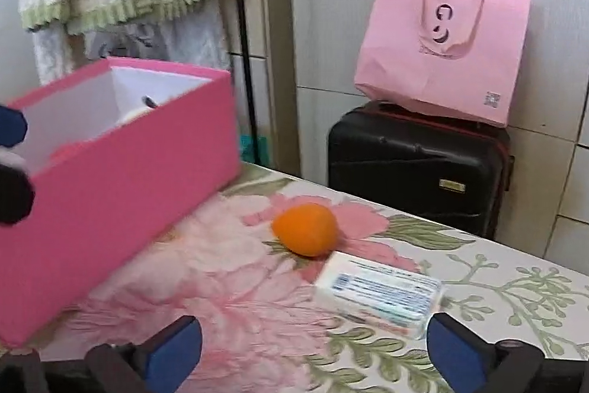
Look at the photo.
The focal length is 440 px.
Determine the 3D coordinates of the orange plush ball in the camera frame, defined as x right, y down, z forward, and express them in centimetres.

[-0.4, 1.0, 32.7]

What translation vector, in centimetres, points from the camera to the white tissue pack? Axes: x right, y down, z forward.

[4.4, 4.4, 27.8]

